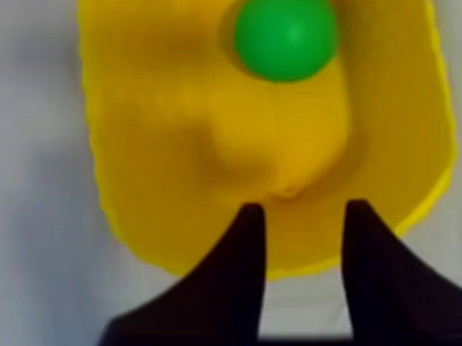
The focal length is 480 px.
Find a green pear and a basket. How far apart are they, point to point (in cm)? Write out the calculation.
Green pear: pixel (285, 25), depth ≈ 27.8 cm
Basket: pixel (418, 130), depth ≈ 26.4 cm
Difference across the image ≈ 9.8 cm
Depth difference = 27.8 - 26.4 = 1.4 cm
Distance = √(difference across the image² + depth difference²) = √(9.8² + 1.4²) = 9.9 cm
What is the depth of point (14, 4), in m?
0.35
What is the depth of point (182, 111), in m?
0.34
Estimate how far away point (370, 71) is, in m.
0.32
